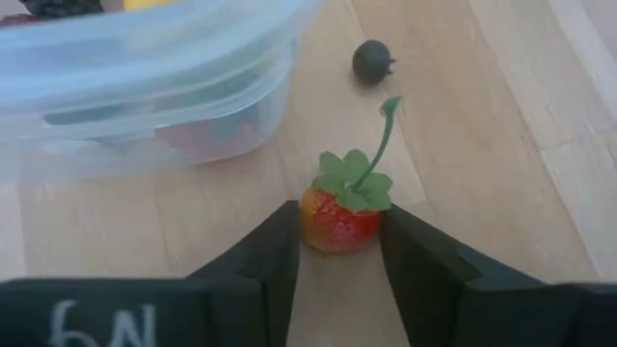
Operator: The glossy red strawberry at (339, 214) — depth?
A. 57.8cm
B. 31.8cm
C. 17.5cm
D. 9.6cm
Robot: D
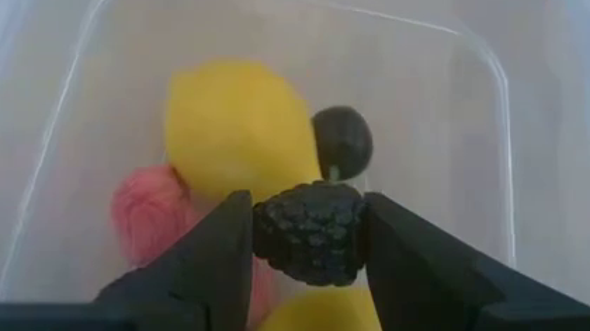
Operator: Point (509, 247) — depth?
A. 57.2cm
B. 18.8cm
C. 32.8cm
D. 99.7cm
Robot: B
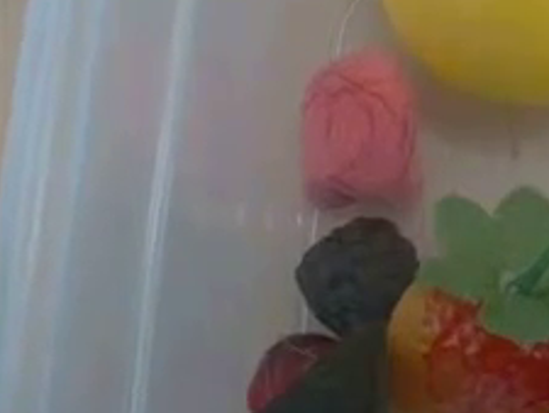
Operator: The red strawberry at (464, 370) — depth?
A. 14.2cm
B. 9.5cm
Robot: B
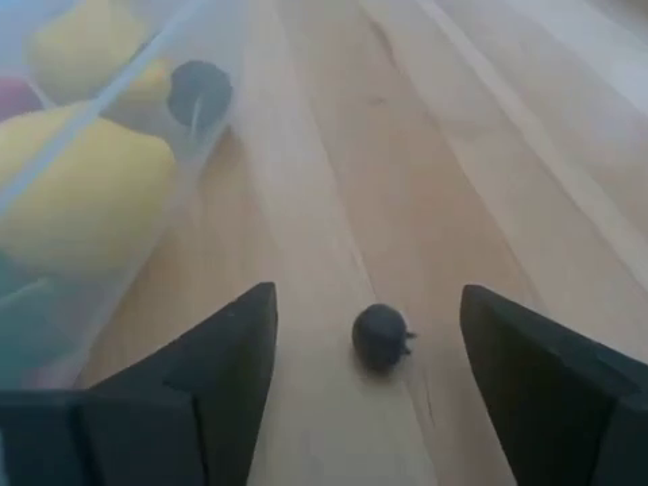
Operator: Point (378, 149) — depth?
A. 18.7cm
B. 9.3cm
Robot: A
